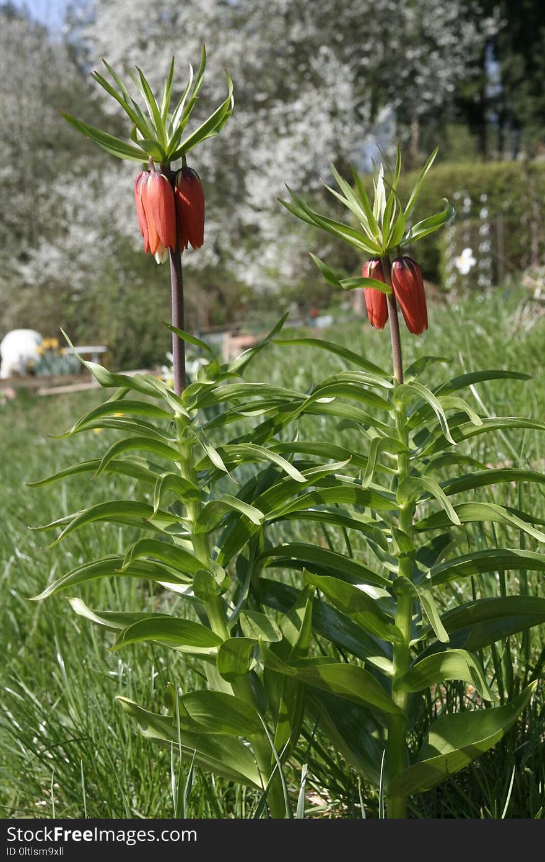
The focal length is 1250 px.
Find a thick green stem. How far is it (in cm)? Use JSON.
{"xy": [404, 593], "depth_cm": 131.9}
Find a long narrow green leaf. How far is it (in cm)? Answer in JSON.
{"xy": [113, 572], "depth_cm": 127.8}
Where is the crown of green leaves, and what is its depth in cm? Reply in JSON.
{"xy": [373, 218], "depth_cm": 126.1}
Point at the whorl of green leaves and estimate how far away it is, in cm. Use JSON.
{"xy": [156, 117], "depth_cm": 125.2}
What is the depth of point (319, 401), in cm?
130.5
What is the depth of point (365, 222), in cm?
128.3
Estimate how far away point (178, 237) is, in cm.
132.9
